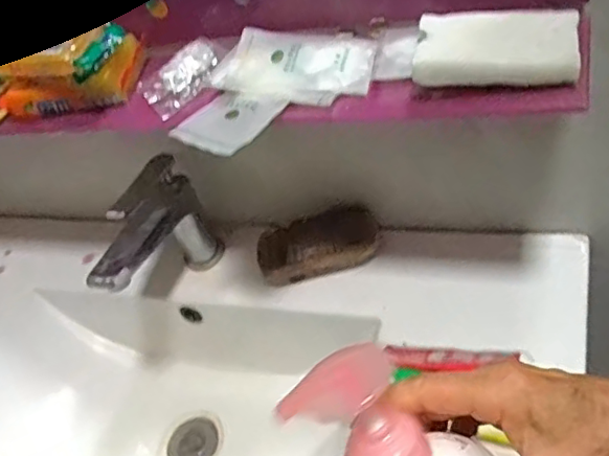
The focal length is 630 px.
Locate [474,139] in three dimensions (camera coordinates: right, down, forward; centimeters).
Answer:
(15.7, -8.2, 58.2)

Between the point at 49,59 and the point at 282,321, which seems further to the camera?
the point at 282,321

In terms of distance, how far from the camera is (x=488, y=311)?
1.822 ft

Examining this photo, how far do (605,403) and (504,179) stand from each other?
339 mm

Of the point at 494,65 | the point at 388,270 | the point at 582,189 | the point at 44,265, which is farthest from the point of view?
the point at 44,265

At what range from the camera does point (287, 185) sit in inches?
26.77

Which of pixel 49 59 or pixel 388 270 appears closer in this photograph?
pixel 49 59

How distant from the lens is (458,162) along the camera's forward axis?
0.603 metres

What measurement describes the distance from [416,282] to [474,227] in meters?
0.087

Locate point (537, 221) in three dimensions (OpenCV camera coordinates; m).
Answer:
(0.219, -0.006, 0.592)

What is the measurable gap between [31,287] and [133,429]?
0.218 metres

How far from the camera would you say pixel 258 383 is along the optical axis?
71.7 cm

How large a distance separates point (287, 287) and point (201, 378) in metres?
0.190

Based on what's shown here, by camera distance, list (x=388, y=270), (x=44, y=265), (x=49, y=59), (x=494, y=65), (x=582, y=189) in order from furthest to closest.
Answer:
1. (x=44, y=265)
2. (x=388, y=270)
3. (x=582, y=189)
4. (x=49, y=59)
5. (x=494, y=65)

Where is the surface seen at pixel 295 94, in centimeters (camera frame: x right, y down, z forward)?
(-0.6, -9.6, 45.1)

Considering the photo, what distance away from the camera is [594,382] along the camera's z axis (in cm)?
28.2

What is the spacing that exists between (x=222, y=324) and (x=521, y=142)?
1.185 ft

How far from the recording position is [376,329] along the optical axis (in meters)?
0.592

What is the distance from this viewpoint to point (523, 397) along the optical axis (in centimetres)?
27.6

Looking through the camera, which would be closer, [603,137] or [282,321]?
[603,137]

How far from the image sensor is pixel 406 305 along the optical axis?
0.594 meters

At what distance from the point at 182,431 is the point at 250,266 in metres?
0.214

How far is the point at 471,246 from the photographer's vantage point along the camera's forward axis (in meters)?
0.614
